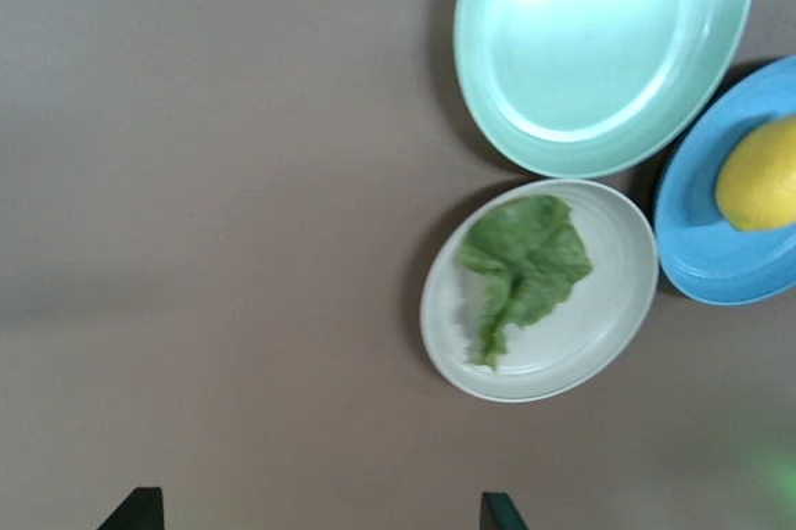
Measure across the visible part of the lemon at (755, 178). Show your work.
Real span ≈ 7.3 cm
Opposite edges: (755, 129), (755, 229)
Span in pixels = 229 − 129 = 100 px
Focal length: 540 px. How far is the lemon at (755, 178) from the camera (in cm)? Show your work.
Distance = focal length × real span / span in pixels = 540 × 7.3 / 100 = 39.4 cm
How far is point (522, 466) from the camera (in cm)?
54.9
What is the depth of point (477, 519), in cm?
57.7
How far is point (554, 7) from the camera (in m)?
0.34
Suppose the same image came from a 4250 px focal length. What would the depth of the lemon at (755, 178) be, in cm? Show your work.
Distance = focal length × real span / span in pixels = 4250 × 7.3 / 100 = 310.2 cm
